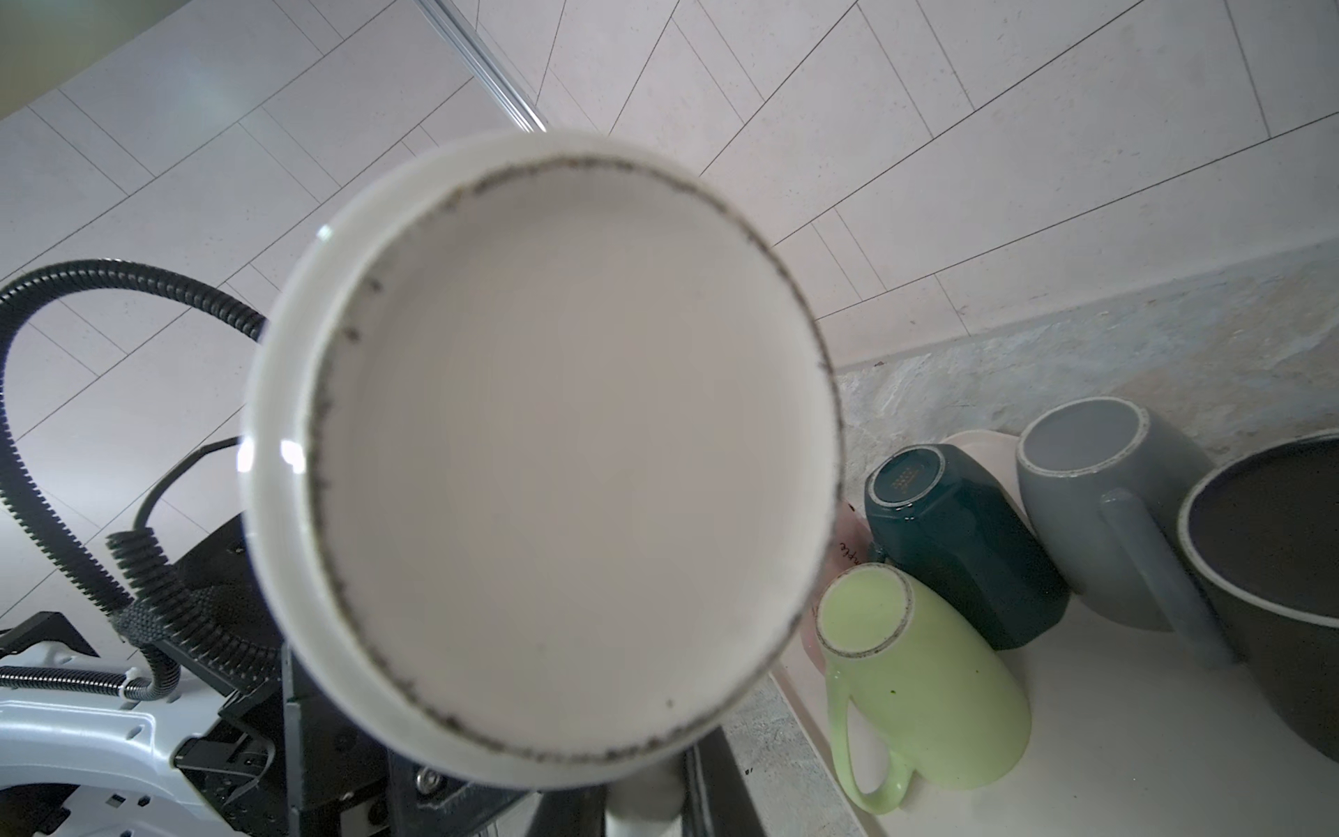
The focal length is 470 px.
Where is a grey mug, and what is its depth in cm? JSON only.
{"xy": [1109, 466], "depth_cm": 21.7}
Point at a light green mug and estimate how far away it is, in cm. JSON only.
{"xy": [918, 669], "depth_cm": 23.6}
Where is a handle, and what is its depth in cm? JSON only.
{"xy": [1178, 597], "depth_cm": 20.4}
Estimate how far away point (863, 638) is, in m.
0.25
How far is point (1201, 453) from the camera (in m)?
0.22
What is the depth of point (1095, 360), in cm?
38.8
